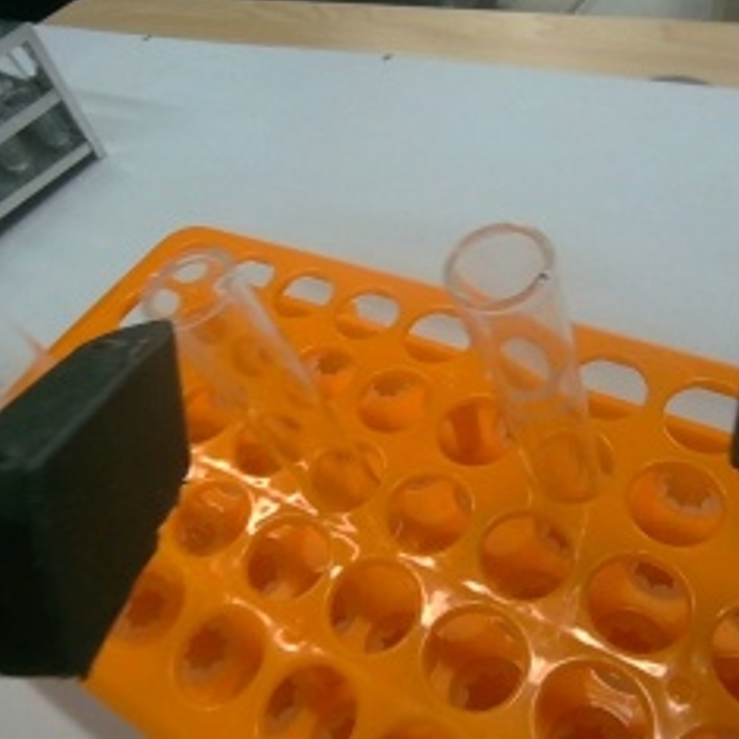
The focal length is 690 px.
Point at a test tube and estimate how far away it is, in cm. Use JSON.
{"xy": [501, 281], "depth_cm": 9.6}
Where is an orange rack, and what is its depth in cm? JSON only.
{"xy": [460, 611], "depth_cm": 13.1}
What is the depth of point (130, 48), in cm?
46.5
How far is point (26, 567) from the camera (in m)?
0.063
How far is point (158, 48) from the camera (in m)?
0.456
